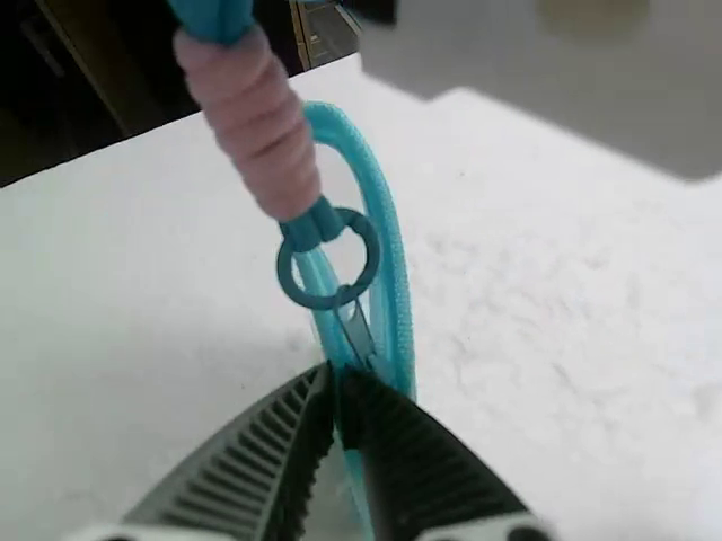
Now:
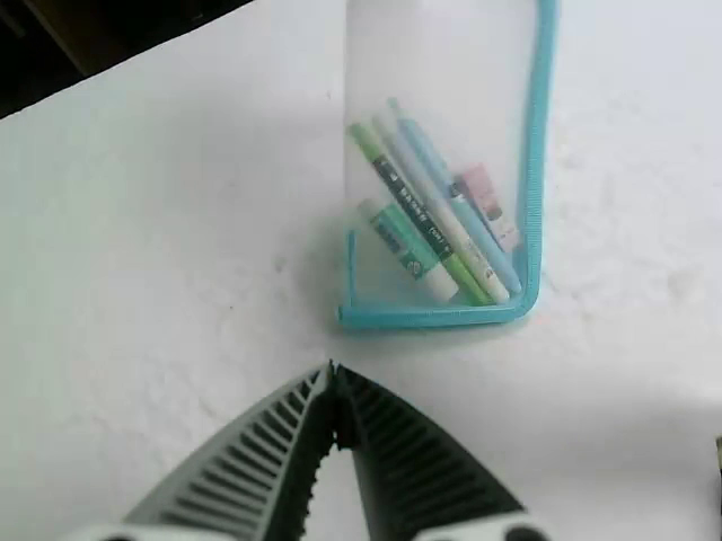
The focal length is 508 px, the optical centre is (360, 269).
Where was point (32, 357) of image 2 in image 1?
[32, 421]
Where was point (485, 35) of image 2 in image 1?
[506, 124]
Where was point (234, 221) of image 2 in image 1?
[248, 293]
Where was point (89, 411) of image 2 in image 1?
[85, 484]
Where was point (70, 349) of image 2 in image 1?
[71, 416]
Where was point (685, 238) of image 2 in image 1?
[704, 344]
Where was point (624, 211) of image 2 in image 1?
[642, 311]
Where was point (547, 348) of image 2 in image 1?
[563, 452]
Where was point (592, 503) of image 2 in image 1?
out of view
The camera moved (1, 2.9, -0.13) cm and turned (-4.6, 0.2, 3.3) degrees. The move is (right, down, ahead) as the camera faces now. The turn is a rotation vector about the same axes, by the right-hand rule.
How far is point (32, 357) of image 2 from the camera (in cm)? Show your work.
In image 1: (32, 421)
Lens distortion: small
Without the rotation = (32, 421) rotated by (4.6, -0.2, -3.3) degrees = (45, 396)
Disparity in y = 396 − 357 = 39 px
Pixels from centre = 396 − 269 = 127 px
Depth = (focal length × move down − pixels from centre × move ahead) / disparity = (508 × 2.9 − 127 × (-0.13)) / 39 = (1473.2 − (-16.51)) / 39 = 1489.71 / 39 = 38.2 cm
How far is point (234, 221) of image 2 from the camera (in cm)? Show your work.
In image 1: (248, 293)
Lens distortion: small
Without the rotation = (248, 293) rotated by (4.6, -0.2, -3.3) degrees = (247, 259)
Disparity in y = 259 − 221 = 38 px
Pixels from centre = 259 − 269 = -10 px
Depth = (focal length × move down − pixels from centre × move ahead) / disparity = (508 × 2.9 − (-10) × (-0.13)) / 38 = (1473.2 − 1.3) / 38 = 1471.9 / 38 = 38.7 cm
